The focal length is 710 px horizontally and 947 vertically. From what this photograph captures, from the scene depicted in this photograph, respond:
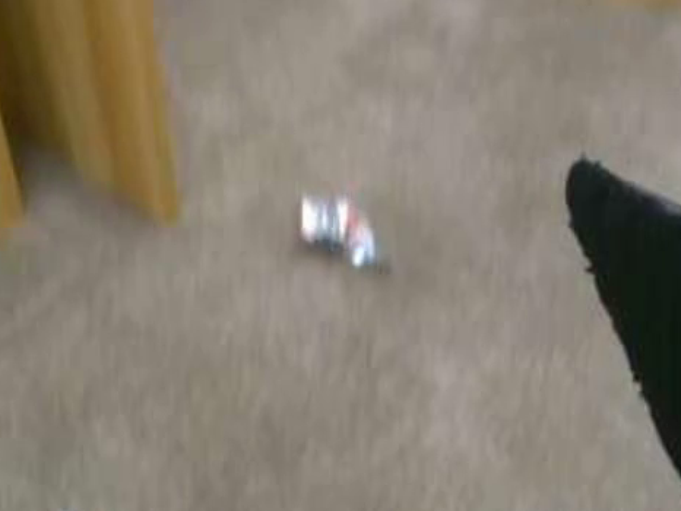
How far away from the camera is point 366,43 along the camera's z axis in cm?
99.0

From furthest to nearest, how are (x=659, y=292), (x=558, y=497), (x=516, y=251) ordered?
(x=516, y=251)
(x=558, y=497)
(x=659, y=292)

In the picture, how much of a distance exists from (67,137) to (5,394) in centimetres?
27.0

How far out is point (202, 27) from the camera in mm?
1049

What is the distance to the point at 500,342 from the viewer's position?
25.25 inches

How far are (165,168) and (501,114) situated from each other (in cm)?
39.5

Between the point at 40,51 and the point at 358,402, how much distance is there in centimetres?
45.5

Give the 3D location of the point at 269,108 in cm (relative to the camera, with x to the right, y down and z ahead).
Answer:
(-9.1, -14.1, 89.3)

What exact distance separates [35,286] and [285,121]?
33.5 centimetres

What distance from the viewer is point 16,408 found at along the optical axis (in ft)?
1.958

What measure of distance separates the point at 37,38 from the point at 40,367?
0.285 metres

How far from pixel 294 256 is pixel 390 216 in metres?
0.107

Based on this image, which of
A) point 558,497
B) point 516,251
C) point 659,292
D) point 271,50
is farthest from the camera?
point 271,50

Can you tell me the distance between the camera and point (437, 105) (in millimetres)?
884

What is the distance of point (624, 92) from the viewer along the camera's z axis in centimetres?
88.3

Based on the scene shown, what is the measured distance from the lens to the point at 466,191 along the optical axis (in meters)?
0.772

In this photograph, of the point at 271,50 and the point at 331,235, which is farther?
the point at 271,50

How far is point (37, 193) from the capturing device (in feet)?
2.600

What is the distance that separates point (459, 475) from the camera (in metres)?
0.558

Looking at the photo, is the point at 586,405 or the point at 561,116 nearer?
the point at 586,405

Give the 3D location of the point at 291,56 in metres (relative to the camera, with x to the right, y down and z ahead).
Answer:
(-0.069, -0.208, 0.975)

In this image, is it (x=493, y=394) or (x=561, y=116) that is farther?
(x=561, y=116)

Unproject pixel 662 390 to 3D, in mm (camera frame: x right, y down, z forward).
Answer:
(45, 14, 111)
